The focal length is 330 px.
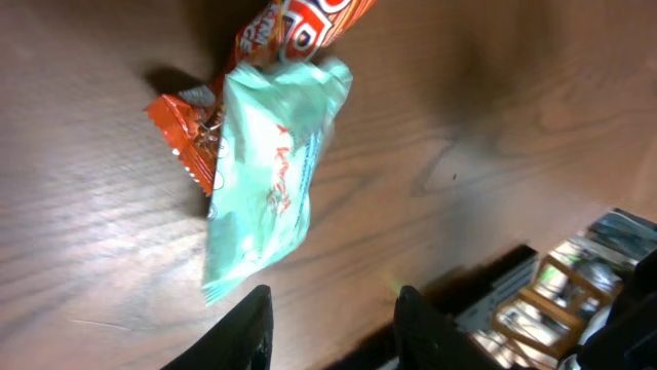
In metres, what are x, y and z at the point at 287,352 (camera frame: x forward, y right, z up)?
(0.298, -0.039, -0.150)

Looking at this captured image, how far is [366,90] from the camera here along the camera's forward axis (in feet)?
0.76

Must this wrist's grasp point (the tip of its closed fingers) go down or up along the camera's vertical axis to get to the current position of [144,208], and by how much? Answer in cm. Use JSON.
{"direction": "up", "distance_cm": 2.1}

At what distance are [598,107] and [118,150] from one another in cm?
55.1

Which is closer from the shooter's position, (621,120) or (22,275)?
(22,275)

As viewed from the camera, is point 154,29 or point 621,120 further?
point 621,120

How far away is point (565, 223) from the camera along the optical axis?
554 millimetres

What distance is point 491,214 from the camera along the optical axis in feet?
1.31

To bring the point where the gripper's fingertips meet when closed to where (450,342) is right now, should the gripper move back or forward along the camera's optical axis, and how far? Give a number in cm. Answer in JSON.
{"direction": "back", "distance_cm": 3.4}

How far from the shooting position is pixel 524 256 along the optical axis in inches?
18.84

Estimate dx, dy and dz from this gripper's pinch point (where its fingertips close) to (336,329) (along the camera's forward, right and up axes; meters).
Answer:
(0.229, 0.006, -0.107)

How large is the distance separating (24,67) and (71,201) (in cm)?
6.3

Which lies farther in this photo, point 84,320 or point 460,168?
point 460,168

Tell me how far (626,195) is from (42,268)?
92.3 cm

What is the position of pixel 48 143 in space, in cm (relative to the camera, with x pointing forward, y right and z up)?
(14.7, -12.6, 1.9)

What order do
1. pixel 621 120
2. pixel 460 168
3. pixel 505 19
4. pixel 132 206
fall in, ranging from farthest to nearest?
pixel 621 120
pixel 460 168
pixel 505 19
pixel 132 206

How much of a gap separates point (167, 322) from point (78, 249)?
0.254 feet

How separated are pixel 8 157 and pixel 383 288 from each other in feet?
0.98

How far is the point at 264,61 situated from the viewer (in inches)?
6.39

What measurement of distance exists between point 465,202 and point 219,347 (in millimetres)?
340

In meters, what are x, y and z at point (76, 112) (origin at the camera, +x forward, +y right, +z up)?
(0.148, -0.115, 0.033)

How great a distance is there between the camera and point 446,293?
418 mm

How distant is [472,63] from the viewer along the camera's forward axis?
0.905 feet

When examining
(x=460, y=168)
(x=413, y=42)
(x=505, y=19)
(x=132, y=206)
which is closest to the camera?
(x=132, y=206)

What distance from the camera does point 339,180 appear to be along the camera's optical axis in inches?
9.81

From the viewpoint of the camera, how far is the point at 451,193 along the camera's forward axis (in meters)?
0.34

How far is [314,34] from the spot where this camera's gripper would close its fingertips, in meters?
0.13
